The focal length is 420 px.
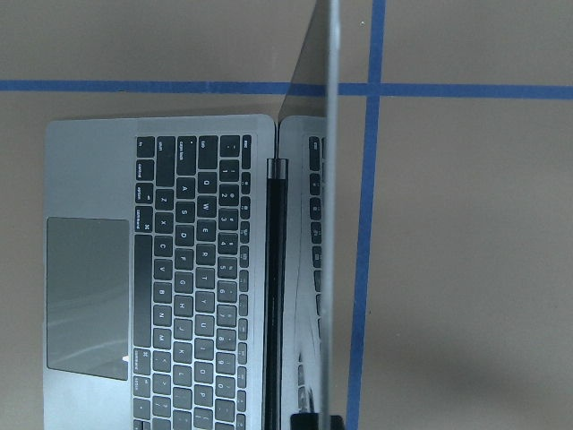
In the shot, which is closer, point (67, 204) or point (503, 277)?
point (503, 277)

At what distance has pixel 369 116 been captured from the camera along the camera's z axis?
1.061 ft

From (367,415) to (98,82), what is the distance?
35.7 centimetres

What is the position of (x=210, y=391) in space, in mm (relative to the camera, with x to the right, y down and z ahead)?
(-62, 143, 340)

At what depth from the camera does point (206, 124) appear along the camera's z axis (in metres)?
0.338

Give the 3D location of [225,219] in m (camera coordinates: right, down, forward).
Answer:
(-0.049, 0.003, 0.335)

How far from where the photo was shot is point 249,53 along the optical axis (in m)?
0.338

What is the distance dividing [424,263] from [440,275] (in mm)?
15

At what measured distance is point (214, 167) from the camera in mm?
335

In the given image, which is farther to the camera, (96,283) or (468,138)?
(96,283)

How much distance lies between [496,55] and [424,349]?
0.746 feet

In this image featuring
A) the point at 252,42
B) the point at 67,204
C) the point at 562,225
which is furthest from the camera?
the point at 67,204

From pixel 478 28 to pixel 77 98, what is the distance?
333 mm

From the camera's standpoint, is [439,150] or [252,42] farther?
[252,42]

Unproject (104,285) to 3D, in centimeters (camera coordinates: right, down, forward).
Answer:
(-15.6, 5.9, 35.6)

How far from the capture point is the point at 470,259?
31.3cm

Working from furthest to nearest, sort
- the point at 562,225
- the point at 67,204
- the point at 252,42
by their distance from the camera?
the point at 67,204, the point at 252,42, the point at 562,225

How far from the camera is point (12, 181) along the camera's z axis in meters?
0.374

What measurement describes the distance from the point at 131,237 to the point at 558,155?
0.338 m

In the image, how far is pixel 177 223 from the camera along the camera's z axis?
343 millimetres

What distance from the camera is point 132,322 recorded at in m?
0.351

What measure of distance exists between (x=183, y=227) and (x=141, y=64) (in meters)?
0.144

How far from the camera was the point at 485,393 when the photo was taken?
1.029 feet
